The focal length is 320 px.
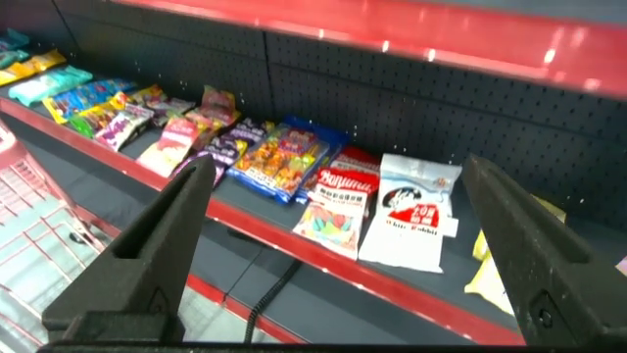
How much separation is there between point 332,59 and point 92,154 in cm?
66.3

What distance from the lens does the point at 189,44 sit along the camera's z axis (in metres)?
0.84

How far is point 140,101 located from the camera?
939 millimetres

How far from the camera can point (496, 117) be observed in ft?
1.95

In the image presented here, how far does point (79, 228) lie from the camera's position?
1147 mm

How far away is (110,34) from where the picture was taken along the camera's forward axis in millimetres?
971

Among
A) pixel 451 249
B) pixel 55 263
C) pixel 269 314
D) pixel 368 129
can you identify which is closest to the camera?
pixel 451 249

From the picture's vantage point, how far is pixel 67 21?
103.6 cm

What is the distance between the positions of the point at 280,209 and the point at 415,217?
258 mm

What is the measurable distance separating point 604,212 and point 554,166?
13.2 centimetres

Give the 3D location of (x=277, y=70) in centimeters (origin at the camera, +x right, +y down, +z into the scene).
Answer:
(-8.9, -25.3, 75.4)

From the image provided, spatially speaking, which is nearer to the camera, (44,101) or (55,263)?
(44,101)

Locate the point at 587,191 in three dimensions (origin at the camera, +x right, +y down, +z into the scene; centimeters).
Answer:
(50.5, 2.4, 60.4)

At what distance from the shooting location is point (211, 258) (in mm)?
1026

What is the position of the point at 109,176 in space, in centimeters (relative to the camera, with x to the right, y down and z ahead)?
(-81.7, -1.0, 126.5)

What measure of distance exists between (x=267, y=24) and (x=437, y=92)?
40.2cm

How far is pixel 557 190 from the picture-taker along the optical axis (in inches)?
24.73

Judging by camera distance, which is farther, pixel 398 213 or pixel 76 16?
pixel 76 16

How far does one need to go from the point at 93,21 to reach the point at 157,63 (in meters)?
0.24

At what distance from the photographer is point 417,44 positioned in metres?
0.27

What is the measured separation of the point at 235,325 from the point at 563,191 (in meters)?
0.91

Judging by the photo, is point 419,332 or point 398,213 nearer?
point 398,213

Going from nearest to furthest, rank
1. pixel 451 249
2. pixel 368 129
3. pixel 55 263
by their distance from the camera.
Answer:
1. pixel 451 249
2. pixel 368 129
3. pixel 55 263
